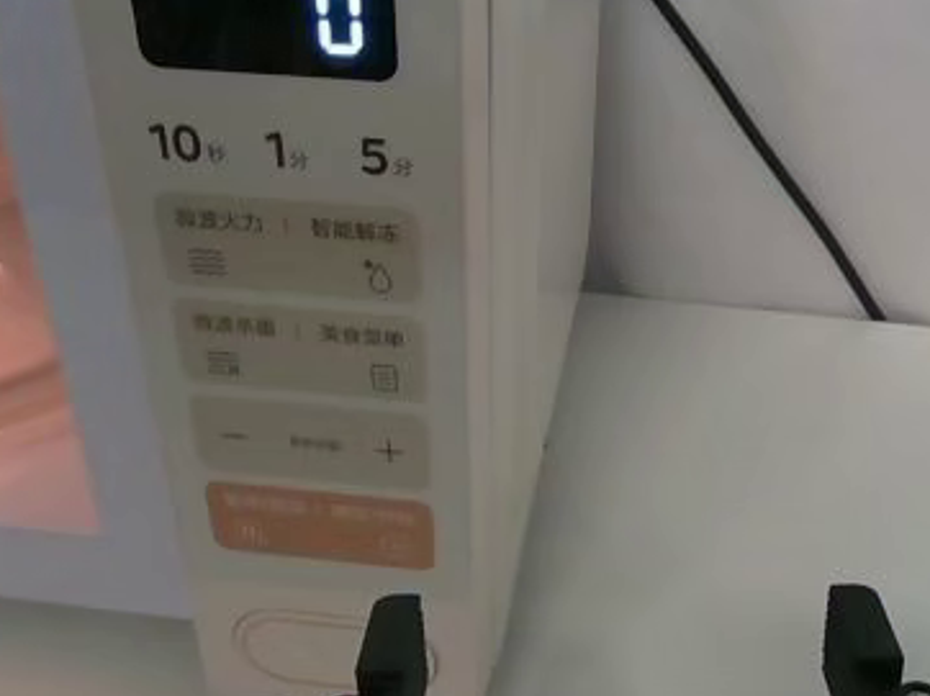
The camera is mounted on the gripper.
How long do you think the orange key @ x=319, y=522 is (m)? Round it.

around 0.06 meters

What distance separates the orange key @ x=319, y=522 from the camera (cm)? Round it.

around 26 centimeters

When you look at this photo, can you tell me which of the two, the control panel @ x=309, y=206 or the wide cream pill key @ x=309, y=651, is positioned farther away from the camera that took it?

the wide cream pill key

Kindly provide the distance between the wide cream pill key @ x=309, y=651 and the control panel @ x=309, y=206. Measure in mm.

around 136 millimeters

